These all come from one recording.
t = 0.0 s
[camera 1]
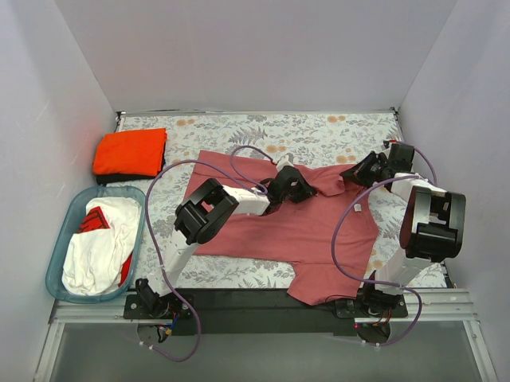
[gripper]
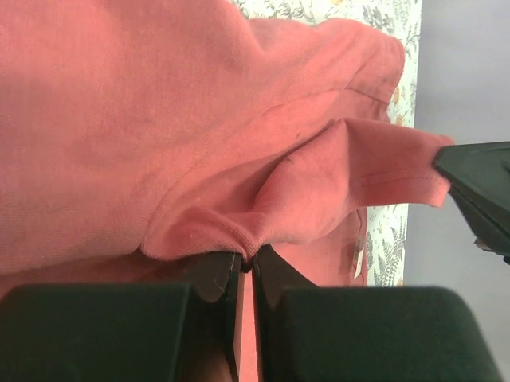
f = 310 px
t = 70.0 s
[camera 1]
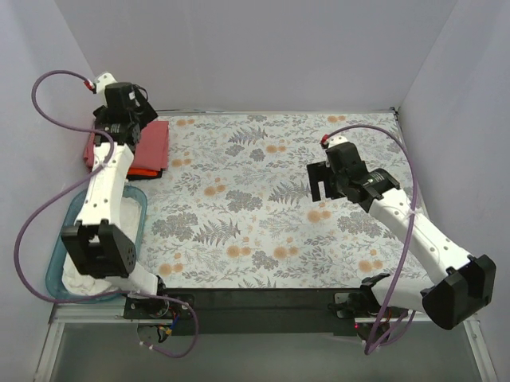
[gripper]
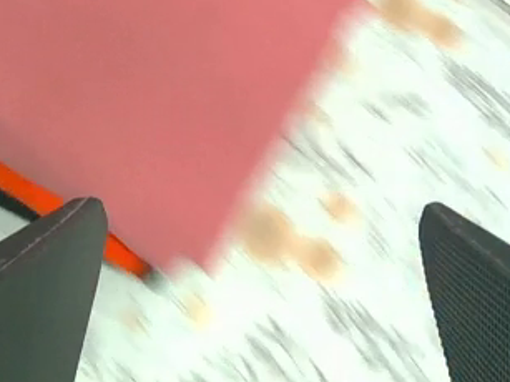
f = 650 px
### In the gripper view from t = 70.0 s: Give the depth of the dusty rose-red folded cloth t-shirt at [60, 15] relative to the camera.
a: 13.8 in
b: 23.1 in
a

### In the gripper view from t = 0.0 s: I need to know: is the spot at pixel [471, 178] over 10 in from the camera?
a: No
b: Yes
a

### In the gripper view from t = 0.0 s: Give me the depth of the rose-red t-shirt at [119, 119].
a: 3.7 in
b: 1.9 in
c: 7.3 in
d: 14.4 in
a

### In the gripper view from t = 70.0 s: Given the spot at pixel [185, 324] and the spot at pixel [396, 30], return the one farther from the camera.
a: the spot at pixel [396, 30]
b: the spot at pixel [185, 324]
a

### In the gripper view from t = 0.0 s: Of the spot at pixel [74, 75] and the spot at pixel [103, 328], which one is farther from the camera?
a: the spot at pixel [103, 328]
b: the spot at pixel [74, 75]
b

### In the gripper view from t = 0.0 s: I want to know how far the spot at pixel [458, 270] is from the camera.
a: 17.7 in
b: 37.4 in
a

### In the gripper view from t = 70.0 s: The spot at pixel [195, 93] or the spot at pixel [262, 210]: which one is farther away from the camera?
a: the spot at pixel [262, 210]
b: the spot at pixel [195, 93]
a

